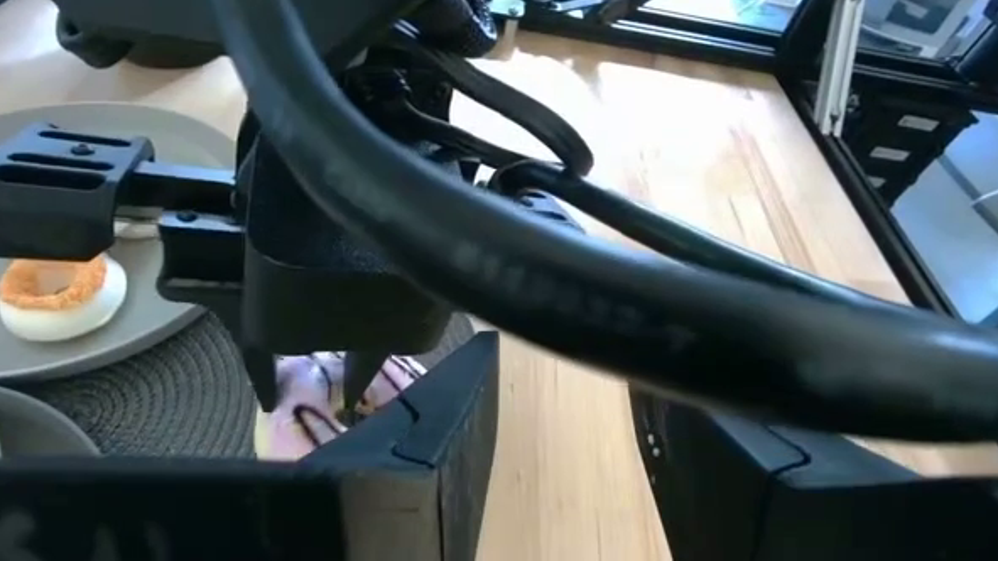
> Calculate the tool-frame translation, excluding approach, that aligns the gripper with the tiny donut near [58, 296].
21.1 cm left; 4.1 cm down.
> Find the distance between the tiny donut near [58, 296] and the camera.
24.2 cm.
